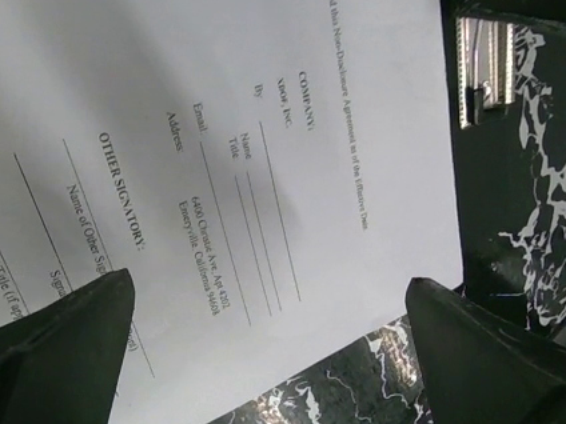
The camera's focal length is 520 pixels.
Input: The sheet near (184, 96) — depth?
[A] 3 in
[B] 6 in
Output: [B] 6 in
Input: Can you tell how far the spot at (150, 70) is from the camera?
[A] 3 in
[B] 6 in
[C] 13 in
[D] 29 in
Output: [B] 6 in
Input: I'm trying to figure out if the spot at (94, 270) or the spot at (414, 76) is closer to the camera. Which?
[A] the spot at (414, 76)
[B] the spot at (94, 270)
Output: [B] the spot at (94, 270)
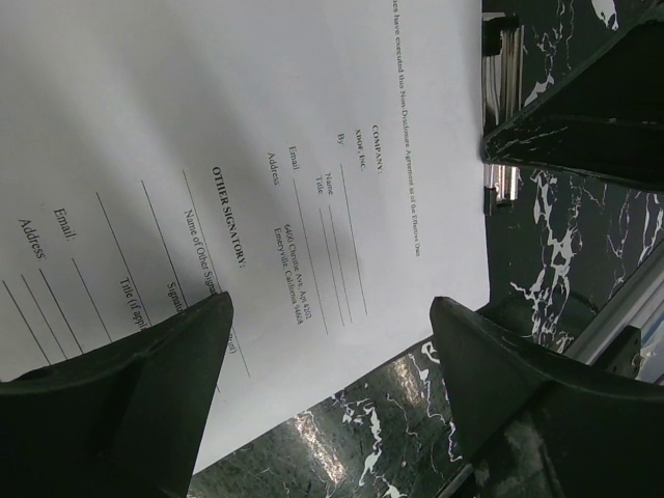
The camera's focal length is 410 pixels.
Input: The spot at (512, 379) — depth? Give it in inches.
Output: 3 in
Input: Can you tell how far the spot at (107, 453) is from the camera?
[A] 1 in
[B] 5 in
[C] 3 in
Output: [C] 3 in
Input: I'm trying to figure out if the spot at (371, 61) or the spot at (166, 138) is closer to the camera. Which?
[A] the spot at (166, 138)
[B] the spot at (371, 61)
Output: [A] the spot at (166, 138)
